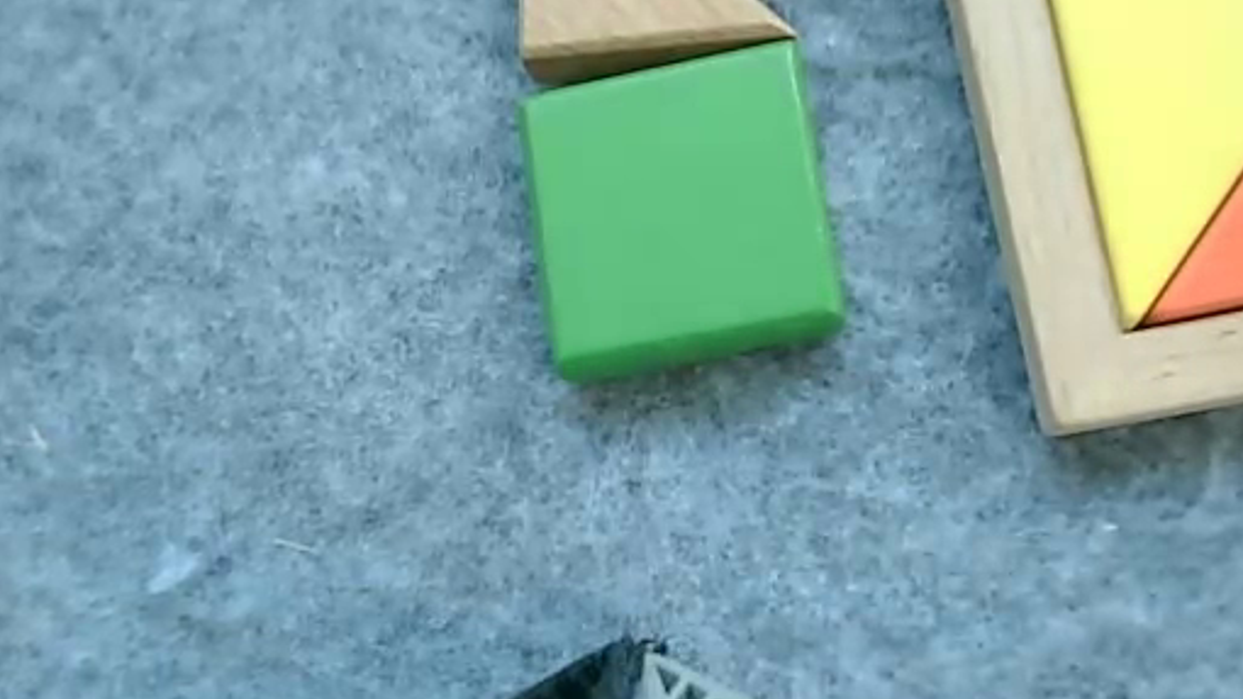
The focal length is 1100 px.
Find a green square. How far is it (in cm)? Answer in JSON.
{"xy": [686, 242], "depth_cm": 12.8}
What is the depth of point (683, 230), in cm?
12.9
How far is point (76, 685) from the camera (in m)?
0.14
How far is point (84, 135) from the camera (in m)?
0.15
